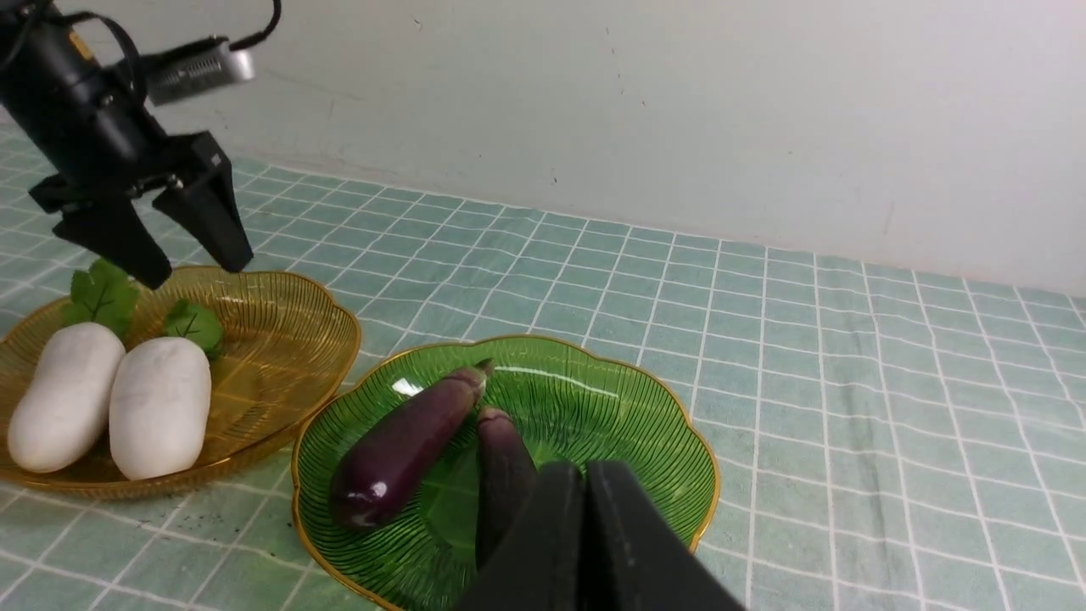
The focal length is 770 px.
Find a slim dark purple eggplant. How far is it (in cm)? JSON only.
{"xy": [383, 468], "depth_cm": 43.6}
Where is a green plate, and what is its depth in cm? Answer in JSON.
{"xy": [594, 410], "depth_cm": 54.1}
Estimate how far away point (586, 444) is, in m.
0.524
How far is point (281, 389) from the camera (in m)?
0.555
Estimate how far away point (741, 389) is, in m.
0.590
